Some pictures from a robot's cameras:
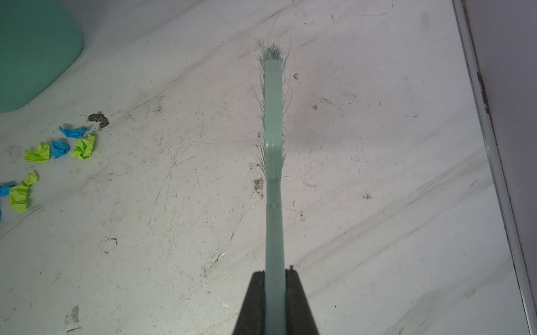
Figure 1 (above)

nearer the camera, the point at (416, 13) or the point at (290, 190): The point at (290, 190).
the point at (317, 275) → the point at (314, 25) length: 14.2 inches.
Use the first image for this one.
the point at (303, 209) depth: 11.4 inches.
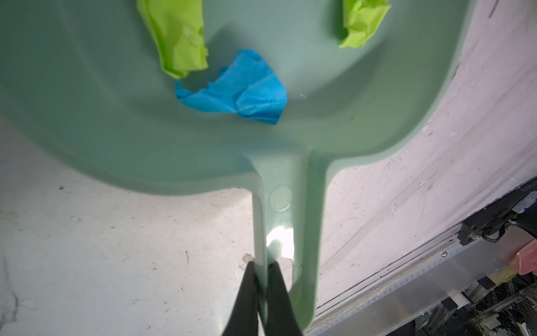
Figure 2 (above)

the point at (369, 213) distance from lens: 7.0 inches.
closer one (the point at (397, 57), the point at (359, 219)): The point at (397, 57).
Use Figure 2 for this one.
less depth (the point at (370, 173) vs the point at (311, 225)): The point at (311, 225).
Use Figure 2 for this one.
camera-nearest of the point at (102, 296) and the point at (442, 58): The point at (442, 58).
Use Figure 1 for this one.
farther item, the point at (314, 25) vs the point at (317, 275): The point at (314, 25).
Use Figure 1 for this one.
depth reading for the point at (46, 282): 10.9 inches.
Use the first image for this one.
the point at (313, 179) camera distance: 11.7 inches.
